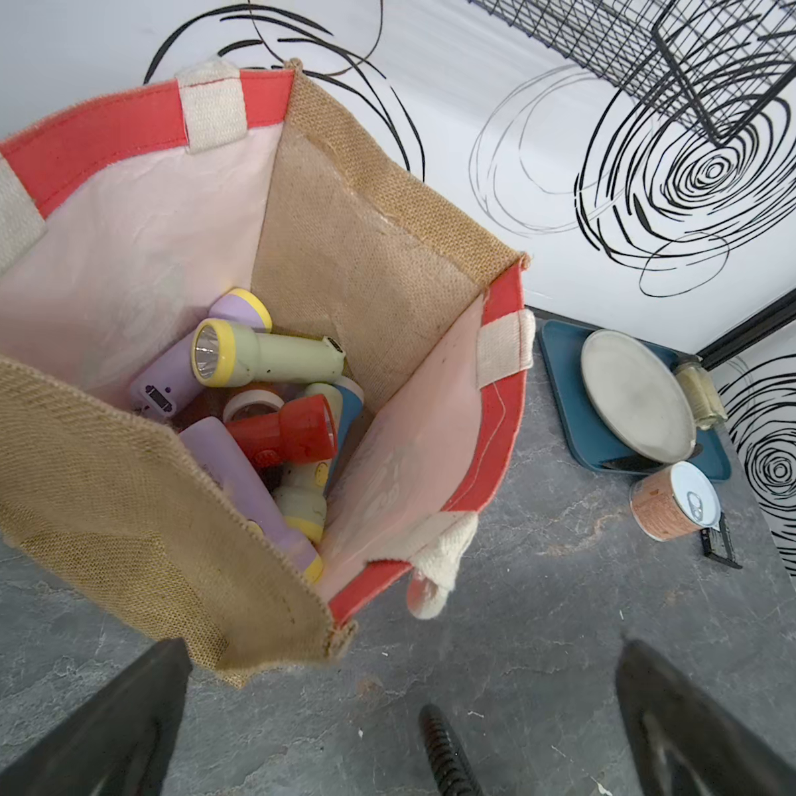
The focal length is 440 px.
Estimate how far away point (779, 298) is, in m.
0.717
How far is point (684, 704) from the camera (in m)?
0.072
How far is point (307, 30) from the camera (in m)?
0.411
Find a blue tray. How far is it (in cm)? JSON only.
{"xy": [594, 446], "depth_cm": 57.4}
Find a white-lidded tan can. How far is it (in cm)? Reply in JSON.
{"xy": [674, 495], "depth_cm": 50.9}
